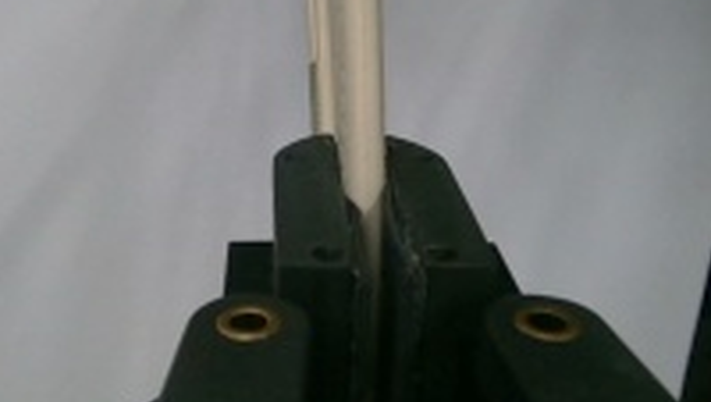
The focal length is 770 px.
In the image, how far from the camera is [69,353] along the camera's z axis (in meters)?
0.24

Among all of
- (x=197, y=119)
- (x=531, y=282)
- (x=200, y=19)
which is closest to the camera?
(x=531, y=282)

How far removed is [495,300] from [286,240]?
23 millimetres

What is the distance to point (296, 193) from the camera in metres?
0.09

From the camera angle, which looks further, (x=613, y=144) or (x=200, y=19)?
(x=200, y=19)

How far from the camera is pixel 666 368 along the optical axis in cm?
24.4

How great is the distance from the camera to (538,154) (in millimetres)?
286

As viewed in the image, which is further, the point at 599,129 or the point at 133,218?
the point at 599,129

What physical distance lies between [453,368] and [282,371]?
0.077 ft

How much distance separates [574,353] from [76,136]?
24.8 centimetres

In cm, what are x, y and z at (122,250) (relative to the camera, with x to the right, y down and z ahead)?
(-7.9, 1.7, 25.6)

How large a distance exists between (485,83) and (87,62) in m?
0.16

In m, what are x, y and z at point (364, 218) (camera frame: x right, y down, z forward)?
(0.001, 0.002, 0.095)

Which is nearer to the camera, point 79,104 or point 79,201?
point 79,201

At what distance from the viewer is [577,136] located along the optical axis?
29.2 cm

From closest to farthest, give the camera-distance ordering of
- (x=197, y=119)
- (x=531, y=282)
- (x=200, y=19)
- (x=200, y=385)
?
(x=200, y=385), (x=531, y=282), (x=197, y=119), (x=200, y=19)

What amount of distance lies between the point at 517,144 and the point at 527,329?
0.22 meters

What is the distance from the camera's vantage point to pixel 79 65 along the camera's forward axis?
30.2 cm

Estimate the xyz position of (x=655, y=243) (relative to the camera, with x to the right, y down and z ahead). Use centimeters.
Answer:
(9.8, 1.4, 26.8)

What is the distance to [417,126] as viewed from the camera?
29.2 centimetres

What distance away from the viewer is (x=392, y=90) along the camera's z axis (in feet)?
0.99

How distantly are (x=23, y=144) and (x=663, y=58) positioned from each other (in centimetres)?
25.1

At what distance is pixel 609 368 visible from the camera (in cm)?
7.0
